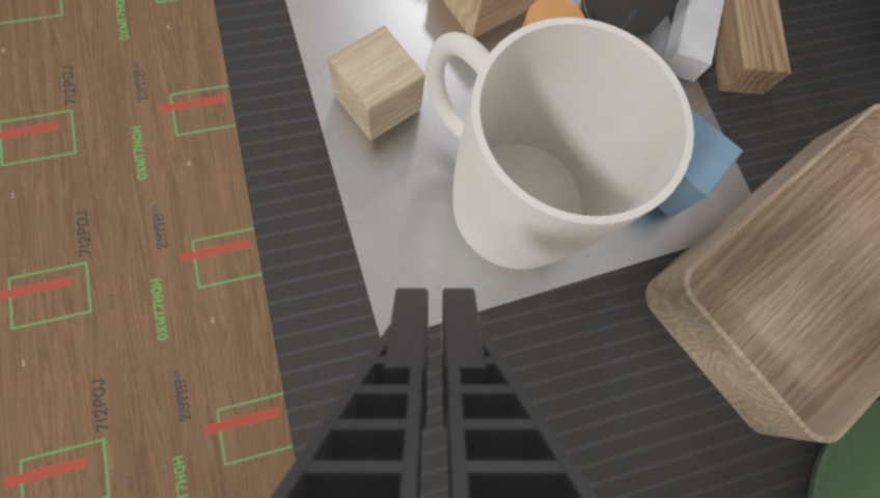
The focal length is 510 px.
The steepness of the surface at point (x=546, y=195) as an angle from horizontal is 0 degrees.
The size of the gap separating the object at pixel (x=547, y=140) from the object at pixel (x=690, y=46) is 10 centimeters.
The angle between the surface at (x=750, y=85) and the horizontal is 90 degrees.
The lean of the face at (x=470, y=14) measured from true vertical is 0 degrees.
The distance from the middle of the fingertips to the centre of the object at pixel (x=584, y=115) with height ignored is 11 centimeters.
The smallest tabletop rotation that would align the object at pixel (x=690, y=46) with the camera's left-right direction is 72 degrees.
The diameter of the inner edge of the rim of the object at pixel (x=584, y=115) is 9 centimeters.
